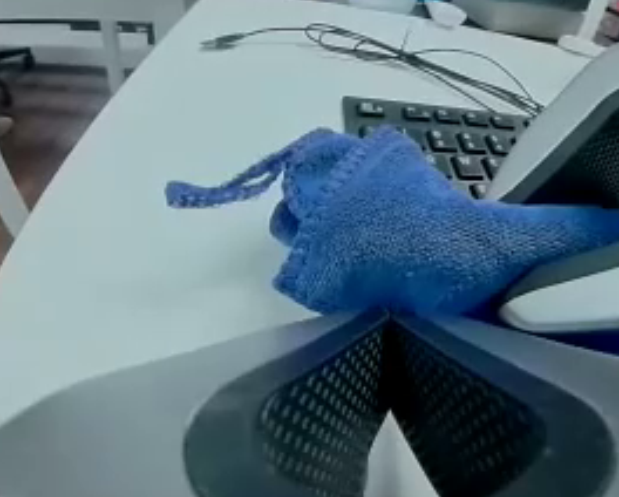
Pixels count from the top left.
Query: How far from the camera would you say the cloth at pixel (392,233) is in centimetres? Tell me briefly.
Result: Somewhere near 9.5 cm.
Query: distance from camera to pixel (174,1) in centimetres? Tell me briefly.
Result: Roughly 41.9 cm from the viewpoint.
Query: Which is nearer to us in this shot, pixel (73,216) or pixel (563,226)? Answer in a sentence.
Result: Pixel (563,226) is closer.
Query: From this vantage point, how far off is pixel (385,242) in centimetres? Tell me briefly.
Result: Maybe 9.5 cm.
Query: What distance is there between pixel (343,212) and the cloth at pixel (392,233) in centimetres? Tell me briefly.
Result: Straight line: 1.5 cm.
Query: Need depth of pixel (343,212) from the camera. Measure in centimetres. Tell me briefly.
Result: Estimated at 10.0 cm.
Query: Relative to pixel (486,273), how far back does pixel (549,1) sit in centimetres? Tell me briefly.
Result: 27.5 cm, approximately.
